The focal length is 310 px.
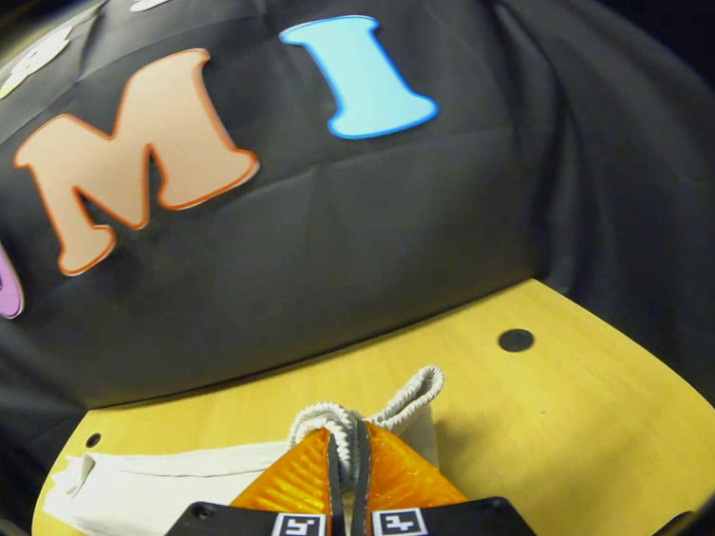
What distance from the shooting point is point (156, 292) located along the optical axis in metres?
0.396

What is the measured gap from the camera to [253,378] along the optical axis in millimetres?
495

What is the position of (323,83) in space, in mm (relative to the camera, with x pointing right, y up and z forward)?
(-45, 313, 369)

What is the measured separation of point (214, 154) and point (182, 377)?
0.436 meters

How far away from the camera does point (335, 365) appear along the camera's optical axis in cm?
46.9

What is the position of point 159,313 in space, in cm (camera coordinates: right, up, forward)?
(-31.5, -7.4, 40.8)

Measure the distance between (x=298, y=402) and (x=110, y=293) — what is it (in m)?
0.368

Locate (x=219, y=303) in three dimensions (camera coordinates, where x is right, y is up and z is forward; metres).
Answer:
(-0.208, -0.057, 0.426)

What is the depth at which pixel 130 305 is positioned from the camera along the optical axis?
0.390 m

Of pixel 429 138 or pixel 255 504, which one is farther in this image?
pixel 429 138

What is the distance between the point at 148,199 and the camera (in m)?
0.351

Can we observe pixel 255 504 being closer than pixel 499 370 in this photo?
Yes

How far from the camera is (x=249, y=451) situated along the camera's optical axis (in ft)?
1.010

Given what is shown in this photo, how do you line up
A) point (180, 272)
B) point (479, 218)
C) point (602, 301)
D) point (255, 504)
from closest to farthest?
1. point (255, 504)
2. point (180, 272)
3. point (479, 218)
4. point (602, 301)

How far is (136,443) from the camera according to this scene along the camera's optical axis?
0.352 m

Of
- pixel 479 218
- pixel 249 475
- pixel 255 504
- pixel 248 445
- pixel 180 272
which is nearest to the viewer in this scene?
pixel 255 504

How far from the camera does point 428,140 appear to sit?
412 millimetres

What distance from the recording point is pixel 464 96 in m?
0.401

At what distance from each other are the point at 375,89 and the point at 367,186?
17.8 cm

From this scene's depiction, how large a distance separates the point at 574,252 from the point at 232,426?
2.443 ft

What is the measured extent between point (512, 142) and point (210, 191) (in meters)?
0.484

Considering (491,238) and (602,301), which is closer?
(491,238)

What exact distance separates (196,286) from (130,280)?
0.116 m
